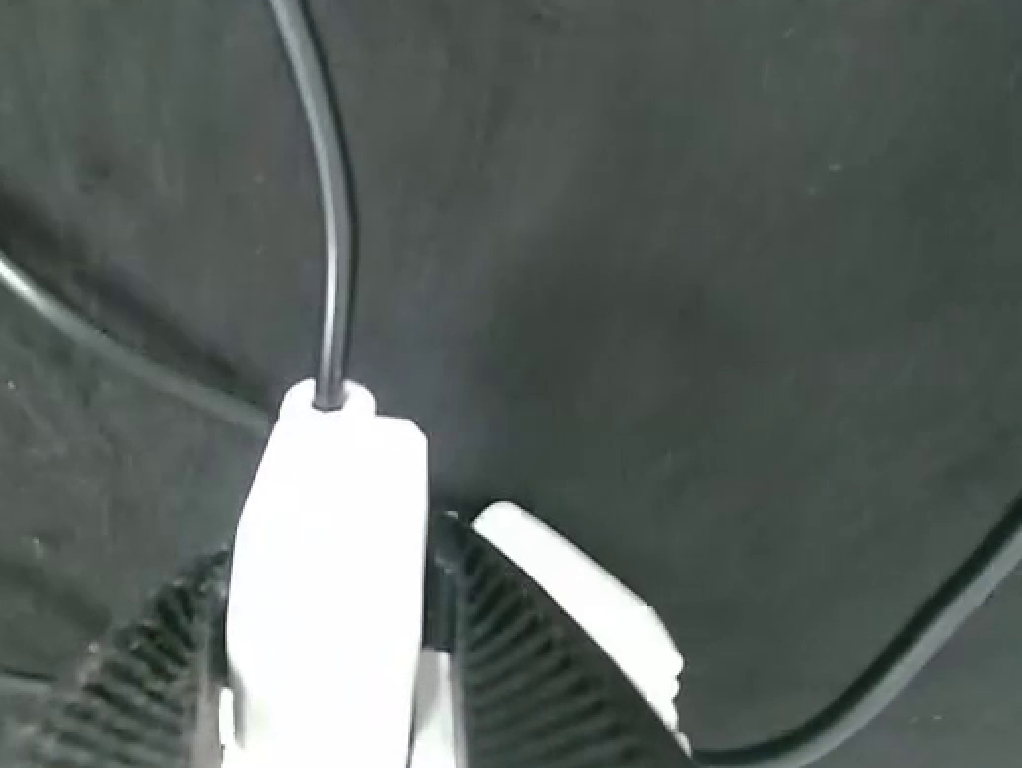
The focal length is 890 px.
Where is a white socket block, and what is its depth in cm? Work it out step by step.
Pixel: (326, 626)
Edge pixels: (227, 609), (422, 619)
Span in the image = sqrt((422 - 227)**2 + (619 - 609)**2) = 195 px
Real span ~ 2.4 cm
Depth = focal length * real span / span in the image = 890 * 2.4 / 195 = 11.0 cm
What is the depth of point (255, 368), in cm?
16.8
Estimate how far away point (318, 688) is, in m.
0.11
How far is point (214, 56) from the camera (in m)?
0.15
